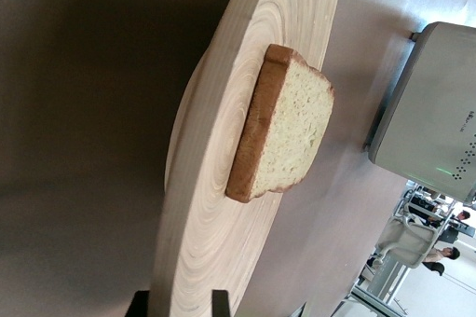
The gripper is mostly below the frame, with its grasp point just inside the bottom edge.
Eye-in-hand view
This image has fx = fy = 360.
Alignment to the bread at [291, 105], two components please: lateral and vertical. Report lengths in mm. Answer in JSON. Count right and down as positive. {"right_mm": 54, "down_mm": -96}
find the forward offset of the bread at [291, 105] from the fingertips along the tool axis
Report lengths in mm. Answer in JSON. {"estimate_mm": 32}
